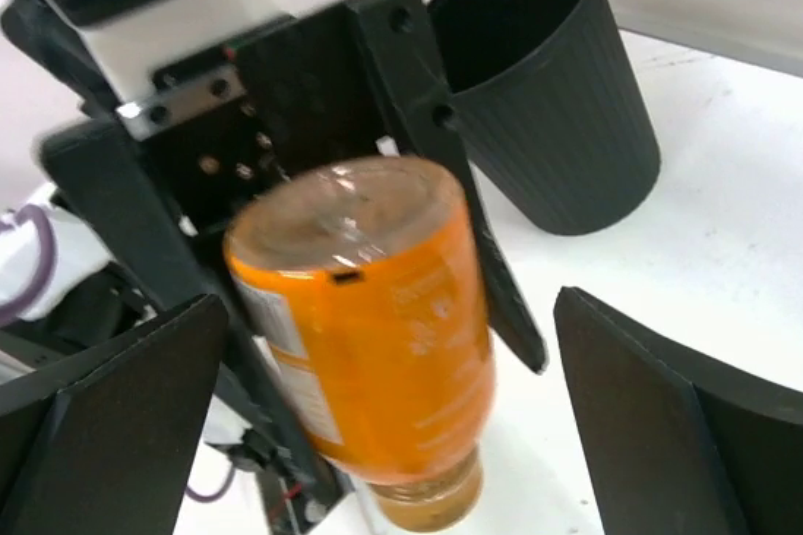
**Please tell me how long the orange bottle is.**
13 centimeters

**Hey, how wide's the orange bottle?**
6 centimeters

**Given the orange bottle and the bin, return the one closer to the camera.**
The orange bottle

